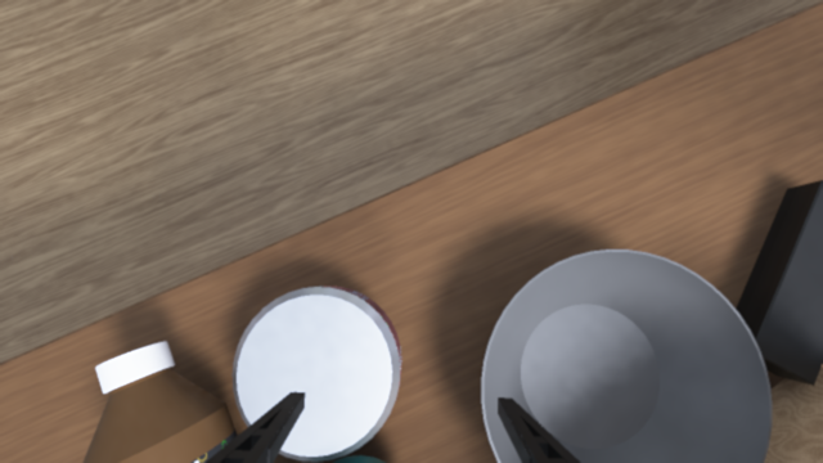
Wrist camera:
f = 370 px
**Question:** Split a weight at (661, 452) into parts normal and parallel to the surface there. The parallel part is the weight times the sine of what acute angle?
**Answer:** 47 degrees

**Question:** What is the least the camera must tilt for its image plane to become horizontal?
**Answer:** 7 degrees

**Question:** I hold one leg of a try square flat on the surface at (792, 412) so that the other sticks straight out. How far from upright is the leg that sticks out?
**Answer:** 90 degrees

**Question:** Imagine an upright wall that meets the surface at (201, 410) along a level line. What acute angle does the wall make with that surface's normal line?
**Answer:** 78 degrees

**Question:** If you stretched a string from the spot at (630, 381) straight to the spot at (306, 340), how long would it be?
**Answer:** 18.1 centimeters

